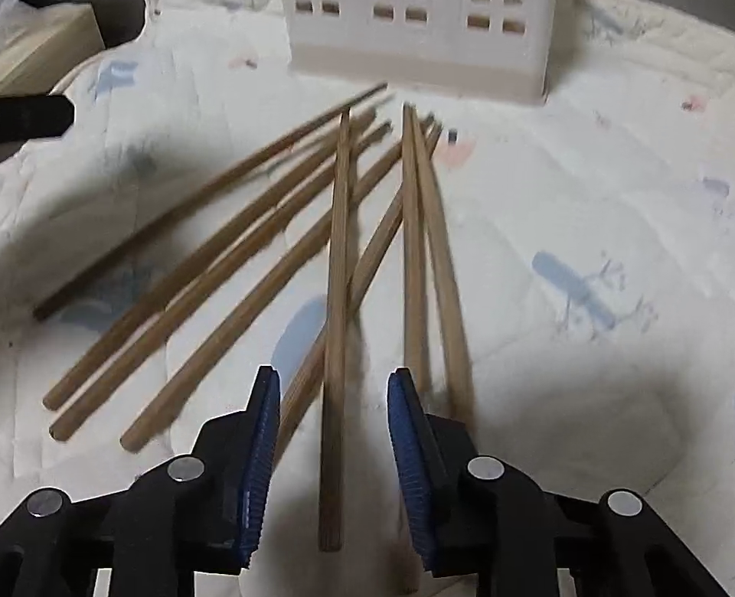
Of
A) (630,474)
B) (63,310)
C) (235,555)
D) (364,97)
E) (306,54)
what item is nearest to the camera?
(235,555)

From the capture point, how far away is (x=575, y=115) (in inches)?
10.17

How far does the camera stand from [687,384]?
0.144 m

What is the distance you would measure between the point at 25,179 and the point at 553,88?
363 millimetres

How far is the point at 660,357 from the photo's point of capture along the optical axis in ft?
0.498

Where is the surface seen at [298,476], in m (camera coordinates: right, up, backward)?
(-0.020, -0.054, -0.136)

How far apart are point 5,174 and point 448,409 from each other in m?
0.321

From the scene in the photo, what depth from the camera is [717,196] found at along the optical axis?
0.682 feet

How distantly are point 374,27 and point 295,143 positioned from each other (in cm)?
9.5

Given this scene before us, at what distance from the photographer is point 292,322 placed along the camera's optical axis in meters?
0.171

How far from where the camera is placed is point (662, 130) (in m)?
0.249

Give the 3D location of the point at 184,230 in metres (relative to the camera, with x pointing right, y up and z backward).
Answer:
(-0.085, 0.031, -0.207)

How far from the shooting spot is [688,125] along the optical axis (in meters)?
0.252

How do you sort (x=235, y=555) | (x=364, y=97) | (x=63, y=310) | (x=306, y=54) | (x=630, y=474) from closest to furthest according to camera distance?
(x=235, y=555)
(x=630, y=474)
(x=63, y=310)
(x=364, y=97)
(x=306, y=54)

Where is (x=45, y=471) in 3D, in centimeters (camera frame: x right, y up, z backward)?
(-11.4, -6.6, -13.3)

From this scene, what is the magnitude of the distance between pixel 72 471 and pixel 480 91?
0.290 meters

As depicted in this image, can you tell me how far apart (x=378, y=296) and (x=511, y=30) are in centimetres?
18.0

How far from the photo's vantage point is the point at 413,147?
0.754ft

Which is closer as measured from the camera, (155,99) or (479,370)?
(479,370)

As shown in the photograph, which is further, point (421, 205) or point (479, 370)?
point (421, 205)

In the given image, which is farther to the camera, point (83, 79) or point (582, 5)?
point (83, 79)

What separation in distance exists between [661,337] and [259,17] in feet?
1.264

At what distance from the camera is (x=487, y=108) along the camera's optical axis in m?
0.262
